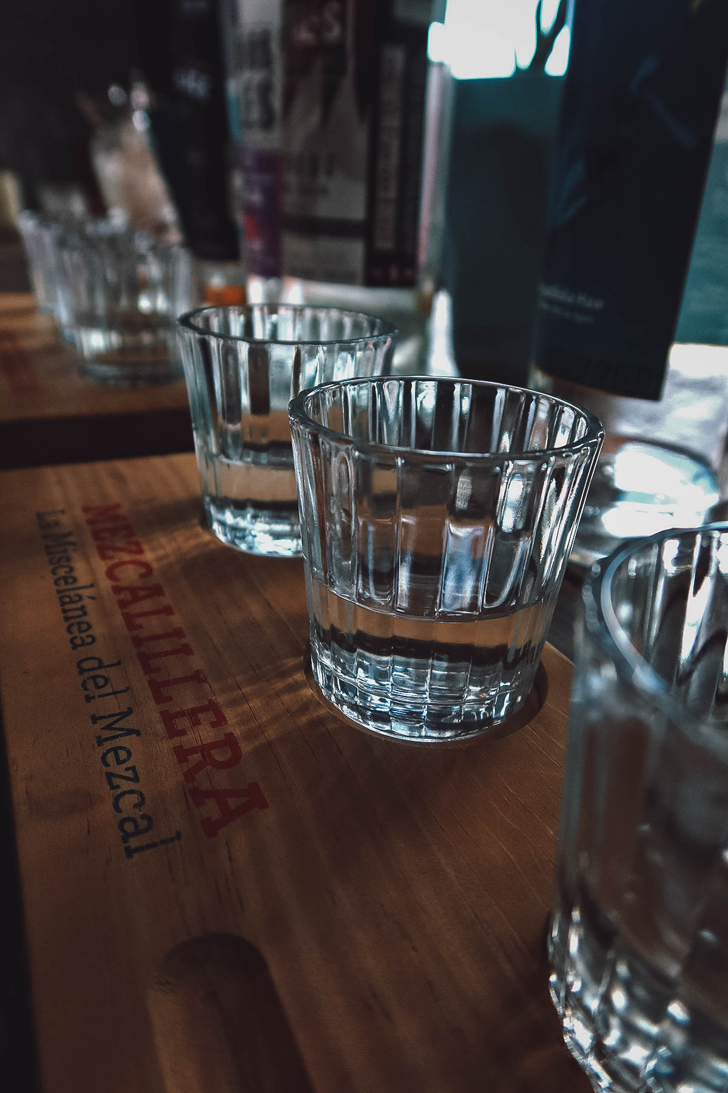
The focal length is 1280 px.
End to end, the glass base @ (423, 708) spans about 4 cm.
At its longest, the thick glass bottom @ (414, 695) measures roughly 4 cm.
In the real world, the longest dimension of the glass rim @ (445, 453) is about 6 cm.
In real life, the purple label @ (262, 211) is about 5 cm long.
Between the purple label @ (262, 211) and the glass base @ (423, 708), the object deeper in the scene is the purple label.
